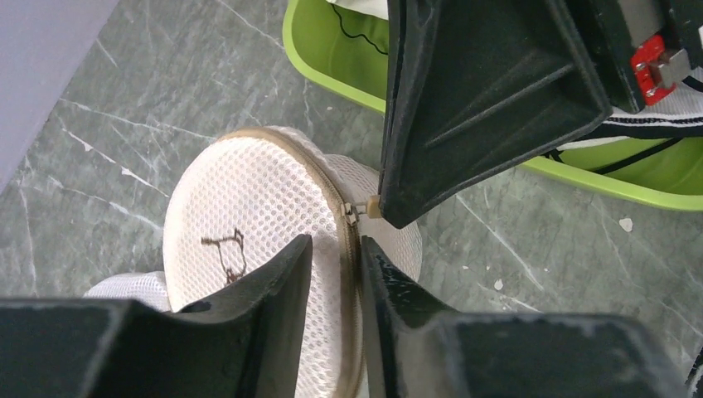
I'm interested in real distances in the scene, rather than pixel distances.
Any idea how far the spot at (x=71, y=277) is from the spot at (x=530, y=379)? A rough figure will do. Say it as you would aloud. Five hundred one millimetres
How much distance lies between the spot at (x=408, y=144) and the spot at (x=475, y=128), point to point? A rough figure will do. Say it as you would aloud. Twenty-three millimetres
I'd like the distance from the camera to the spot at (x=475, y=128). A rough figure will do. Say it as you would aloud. One hundred seventeen millimetres
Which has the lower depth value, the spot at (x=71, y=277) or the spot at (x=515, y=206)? The spot at (x=515, y=206)
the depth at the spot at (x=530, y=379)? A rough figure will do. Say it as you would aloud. Thirty millimetres
